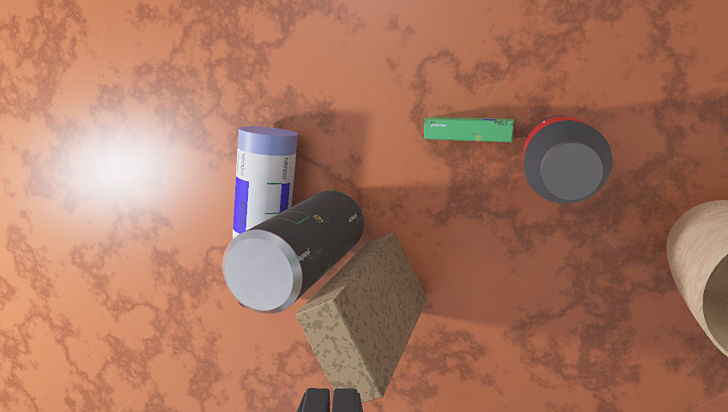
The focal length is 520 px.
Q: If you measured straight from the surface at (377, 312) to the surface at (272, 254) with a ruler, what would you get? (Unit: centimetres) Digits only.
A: 7.7
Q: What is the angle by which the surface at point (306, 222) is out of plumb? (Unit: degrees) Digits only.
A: 0
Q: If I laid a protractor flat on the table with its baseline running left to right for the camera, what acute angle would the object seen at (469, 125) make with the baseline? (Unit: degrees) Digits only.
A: 0
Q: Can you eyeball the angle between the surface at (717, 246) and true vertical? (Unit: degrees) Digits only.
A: 0
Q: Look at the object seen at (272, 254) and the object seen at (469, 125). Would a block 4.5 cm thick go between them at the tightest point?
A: yes
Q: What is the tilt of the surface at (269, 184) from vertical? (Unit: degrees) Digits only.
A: 55
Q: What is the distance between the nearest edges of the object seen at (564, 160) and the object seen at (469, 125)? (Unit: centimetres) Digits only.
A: 0.8
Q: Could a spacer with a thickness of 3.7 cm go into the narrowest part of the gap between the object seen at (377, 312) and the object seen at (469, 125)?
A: yes
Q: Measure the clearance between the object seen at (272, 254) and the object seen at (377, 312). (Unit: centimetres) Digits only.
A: 0.6
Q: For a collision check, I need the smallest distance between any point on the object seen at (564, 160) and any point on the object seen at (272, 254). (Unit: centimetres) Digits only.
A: 13.2
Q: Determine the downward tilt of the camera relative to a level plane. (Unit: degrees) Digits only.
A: 69
